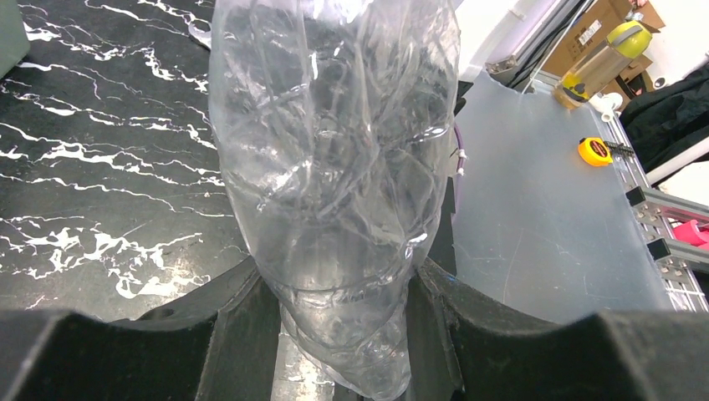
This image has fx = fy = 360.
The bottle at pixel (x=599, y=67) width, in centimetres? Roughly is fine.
It's about 7 centimetres across.
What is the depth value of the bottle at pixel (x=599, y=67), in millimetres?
Maybe 679 millimetres.
